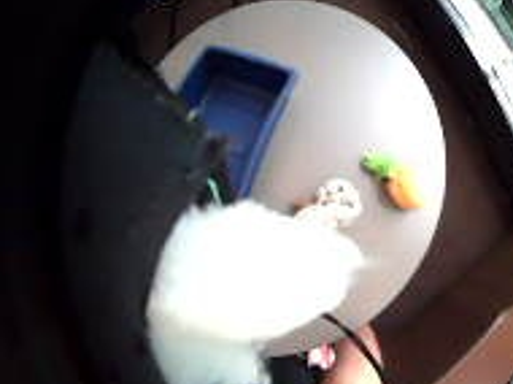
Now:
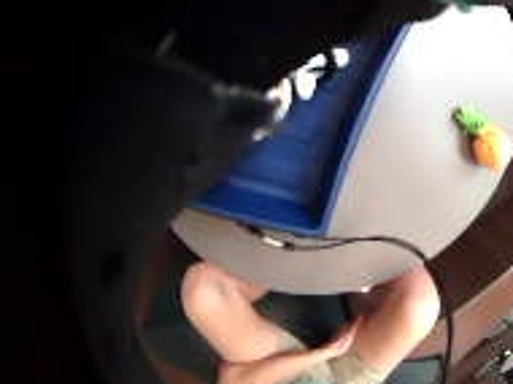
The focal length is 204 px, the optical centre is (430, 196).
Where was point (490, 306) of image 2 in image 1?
[488, 367]
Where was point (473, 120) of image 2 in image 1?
[380, 163]
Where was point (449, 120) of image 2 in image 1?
[357, 170]
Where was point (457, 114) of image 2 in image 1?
[364, 162]
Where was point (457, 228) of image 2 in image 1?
[396, 283]
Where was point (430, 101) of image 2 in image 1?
[328, 158]
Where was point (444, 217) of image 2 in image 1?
[374, 272]
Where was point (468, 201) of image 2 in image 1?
[401, 251]
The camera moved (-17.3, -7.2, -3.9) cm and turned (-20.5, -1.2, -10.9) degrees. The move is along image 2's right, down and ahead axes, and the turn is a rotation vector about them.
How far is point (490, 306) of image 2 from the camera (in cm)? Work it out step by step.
Match in image 1: (488, 367)
Lens distortion: too large to triangulate
Depth by eye ≈ 90.0 cm
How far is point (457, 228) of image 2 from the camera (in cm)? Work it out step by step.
Match in image 1: (396, 283)
Lens distortion: too large to triangulate
Depth by eye ≈ 56.0 cm
